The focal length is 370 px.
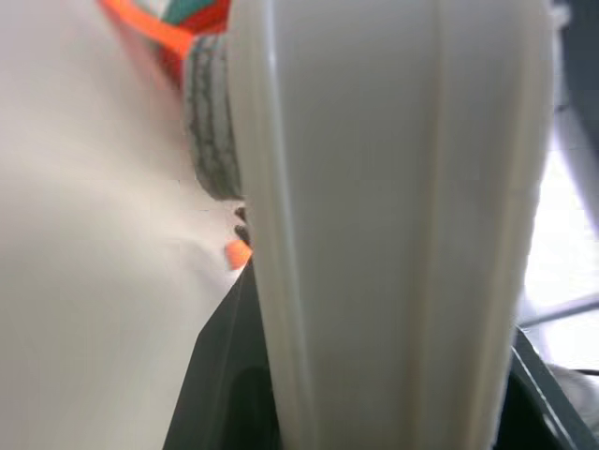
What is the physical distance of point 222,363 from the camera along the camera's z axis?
6.0 cm

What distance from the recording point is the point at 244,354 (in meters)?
0.06

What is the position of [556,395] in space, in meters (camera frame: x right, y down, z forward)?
(0.045, 0.030, 0.064)

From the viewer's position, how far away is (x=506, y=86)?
2.04 inches

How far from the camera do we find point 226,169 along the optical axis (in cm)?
6.2

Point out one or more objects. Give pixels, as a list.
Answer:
- box [393,234]

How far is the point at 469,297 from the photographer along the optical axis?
0.197 feet

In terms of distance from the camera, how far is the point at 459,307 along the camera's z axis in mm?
60

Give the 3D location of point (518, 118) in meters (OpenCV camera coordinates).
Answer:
(0.032, -0.016, 0.053)

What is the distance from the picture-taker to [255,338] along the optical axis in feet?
0.21

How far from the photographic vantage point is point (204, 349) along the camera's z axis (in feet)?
0.21
